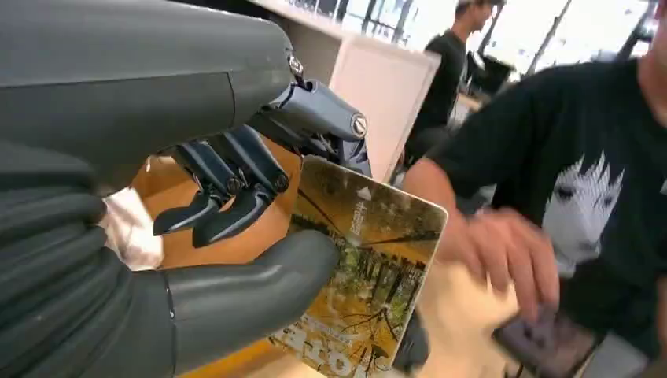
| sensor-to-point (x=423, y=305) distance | 15.7 inches. |
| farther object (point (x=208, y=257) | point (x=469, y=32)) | Point (x=469, y=32). |
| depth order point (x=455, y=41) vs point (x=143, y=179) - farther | Point (x=455, y=41). |
